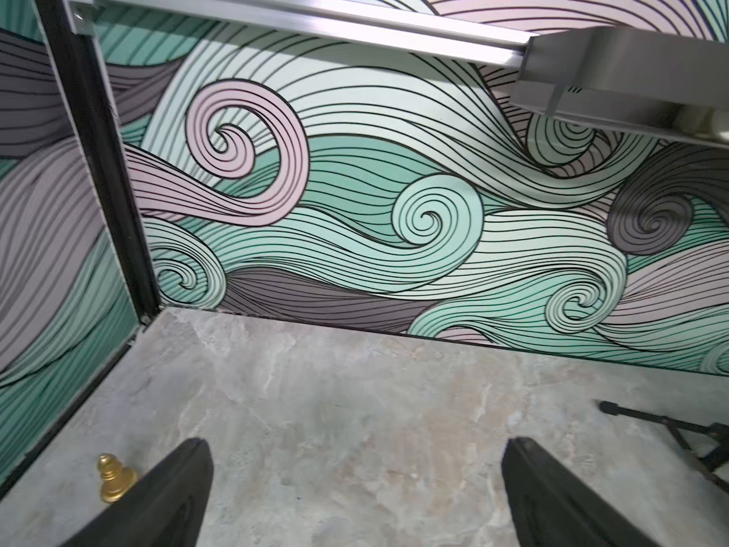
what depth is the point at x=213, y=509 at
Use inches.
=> Roughly 11.4 in from the viewpoint.
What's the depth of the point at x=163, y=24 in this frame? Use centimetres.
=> 33.3 cm from the camera.
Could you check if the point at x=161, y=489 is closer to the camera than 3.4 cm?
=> no
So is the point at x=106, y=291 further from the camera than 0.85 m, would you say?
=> no
